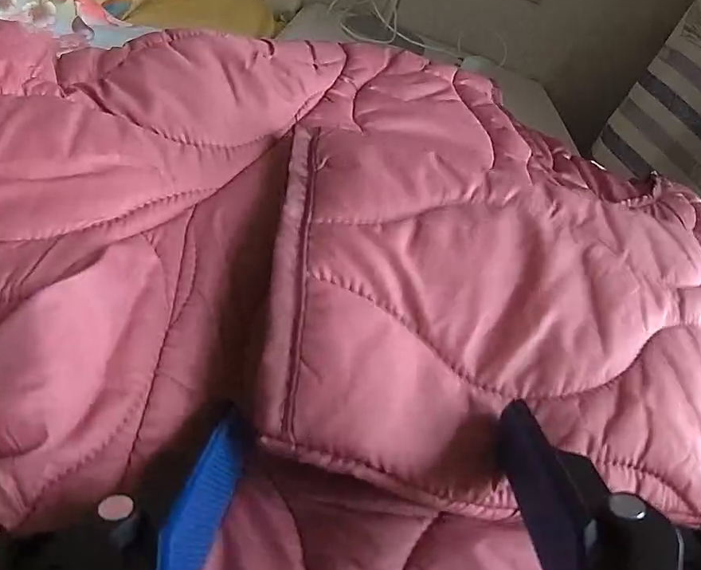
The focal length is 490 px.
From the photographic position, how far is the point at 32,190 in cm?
11.0

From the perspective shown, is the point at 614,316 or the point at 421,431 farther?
the point at 614,316

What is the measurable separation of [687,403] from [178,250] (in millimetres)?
154

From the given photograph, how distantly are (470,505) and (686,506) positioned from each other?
2.67 inches

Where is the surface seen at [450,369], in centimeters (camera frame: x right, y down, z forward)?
(2.4, 2.0, 11.4)

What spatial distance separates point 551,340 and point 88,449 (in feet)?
0.379

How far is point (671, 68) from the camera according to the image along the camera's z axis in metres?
0.600

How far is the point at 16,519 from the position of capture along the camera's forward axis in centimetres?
7.2

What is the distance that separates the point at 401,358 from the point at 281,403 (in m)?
0.030

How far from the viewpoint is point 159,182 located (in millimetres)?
134

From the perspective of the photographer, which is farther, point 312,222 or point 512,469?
point 312,222

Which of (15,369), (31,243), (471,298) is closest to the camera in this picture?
(15,369)

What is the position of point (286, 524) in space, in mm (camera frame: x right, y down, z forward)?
(-14, 51, 97)

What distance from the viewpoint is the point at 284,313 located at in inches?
4.38

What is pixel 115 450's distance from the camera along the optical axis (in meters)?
0.089

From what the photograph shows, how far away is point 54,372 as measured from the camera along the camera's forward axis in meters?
0.084

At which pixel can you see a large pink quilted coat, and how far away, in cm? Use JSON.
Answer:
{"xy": [452, 276], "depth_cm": 12.9}

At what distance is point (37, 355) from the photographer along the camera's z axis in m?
0.082
